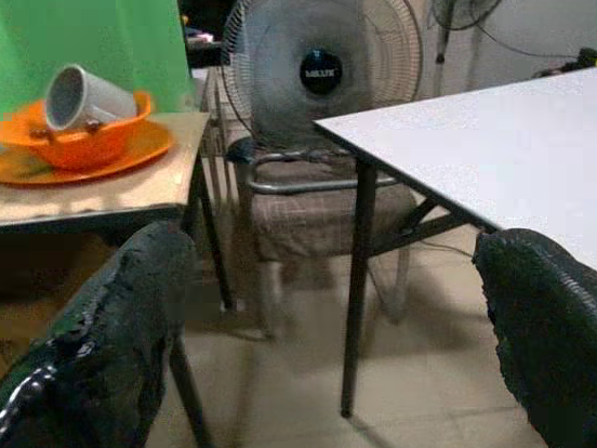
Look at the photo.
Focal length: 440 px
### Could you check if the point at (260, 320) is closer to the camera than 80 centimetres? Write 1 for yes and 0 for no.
0

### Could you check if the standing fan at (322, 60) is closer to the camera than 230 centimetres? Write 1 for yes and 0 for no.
1

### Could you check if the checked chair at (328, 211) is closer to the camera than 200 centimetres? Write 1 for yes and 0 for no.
1

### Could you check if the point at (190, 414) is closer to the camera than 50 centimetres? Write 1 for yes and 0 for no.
0

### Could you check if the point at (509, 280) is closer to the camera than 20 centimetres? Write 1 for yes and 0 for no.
1

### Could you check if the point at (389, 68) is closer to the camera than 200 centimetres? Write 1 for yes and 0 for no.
1

